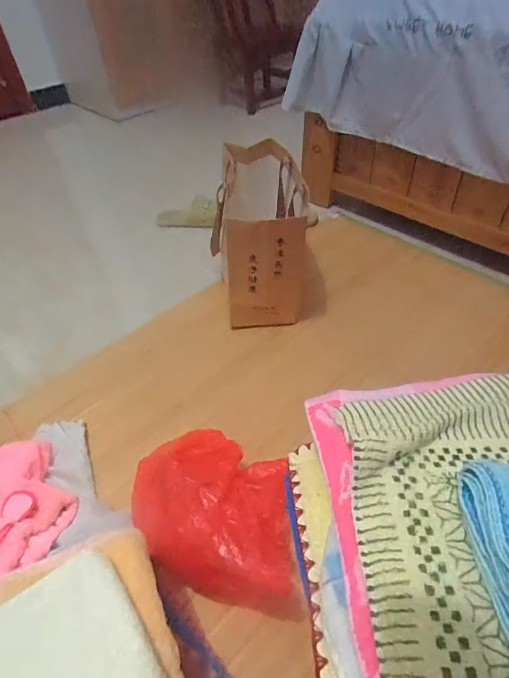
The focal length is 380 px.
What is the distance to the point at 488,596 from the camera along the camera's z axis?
0.238 m

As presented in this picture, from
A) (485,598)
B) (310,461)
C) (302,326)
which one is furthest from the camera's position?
(302,326)

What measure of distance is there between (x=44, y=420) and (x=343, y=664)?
0.668 m

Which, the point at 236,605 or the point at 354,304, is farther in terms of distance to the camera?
the point at 354,304

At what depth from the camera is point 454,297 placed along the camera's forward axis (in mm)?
889

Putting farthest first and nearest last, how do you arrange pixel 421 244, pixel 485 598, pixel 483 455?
pixel 421 244 → pixel 483 455 → pixel 485 598

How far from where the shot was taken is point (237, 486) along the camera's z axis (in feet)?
1.735

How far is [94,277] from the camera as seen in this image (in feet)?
3.832

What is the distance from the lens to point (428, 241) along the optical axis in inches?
42.03

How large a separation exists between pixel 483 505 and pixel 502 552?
2.8 centimetres

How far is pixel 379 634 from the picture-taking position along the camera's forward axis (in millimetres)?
235

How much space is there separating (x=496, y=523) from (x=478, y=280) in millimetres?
807

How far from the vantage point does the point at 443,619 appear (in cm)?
22.8

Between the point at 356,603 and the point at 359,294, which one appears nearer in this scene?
the point at 356,603

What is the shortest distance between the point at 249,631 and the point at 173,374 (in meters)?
0.461

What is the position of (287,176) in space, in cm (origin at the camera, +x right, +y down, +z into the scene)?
(7.6, -37.4, 88.0)

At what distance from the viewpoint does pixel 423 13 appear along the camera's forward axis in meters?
0.675

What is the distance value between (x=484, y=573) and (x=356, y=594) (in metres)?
0.083

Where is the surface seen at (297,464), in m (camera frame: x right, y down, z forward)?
(0.044, 0.128, 0.389)

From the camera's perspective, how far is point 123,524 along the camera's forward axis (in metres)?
0.567

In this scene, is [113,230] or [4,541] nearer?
[4,541]

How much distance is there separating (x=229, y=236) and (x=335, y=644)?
22.52 inches

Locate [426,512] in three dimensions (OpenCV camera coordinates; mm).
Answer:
(127, 127, 281)
